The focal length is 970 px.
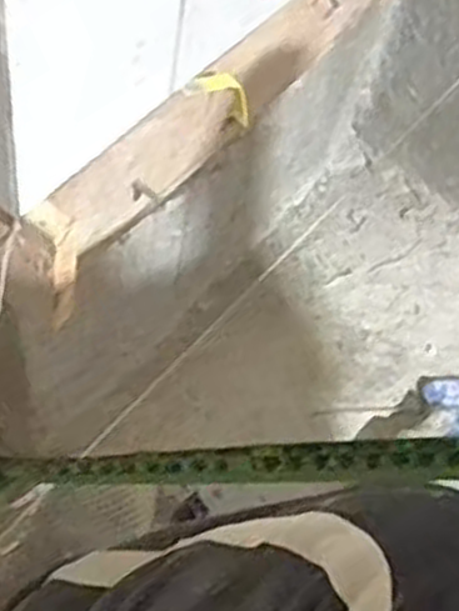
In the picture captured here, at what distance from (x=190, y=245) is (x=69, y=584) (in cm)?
32.3

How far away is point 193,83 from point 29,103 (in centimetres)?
15.8

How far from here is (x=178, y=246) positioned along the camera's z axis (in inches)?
31.64

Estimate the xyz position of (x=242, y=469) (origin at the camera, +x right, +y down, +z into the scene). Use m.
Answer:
(0.005, 0.067, 0.395)

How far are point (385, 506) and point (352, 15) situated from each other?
0.48 meters

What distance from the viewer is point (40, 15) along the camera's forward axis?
41.0 cm

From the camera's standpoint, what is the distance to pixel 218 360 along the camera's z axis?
3.019 ft

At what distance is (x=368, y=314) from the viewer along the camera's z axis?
96.8 cm

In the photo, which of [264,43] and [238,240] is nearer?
[264,43]

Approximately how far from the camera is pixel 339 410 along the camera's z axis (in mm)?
909

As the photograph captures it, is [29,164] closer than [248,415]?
Yes

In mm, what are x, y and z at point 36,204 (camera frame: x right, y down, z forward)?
(-101, -53, 501)

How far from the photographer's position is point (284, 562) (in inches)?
16.47

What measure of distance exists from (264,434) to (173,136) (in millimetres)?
392

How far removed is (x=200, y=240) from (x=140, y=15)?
1.189 ft

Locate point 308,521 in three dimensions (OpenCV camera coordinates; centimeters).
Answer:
(3.3, 9.3, 42.1)

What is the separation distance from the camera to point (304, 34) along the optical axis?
2.227 feet

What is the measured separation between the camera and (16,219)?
0.51 metres

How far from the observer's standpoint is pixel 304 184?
1.01m

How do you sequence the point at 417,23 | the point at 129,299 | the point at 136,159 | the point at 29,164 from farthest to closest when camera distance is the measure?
the point at 417,23
the point at 129,299
the point at 136,159
the point at 29,164

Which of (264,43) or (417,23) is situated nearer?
(264,43)

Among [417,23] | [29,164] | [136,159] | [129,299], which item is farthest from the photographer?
[417,23]

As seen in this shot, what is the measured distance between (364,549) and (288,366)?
526 mm
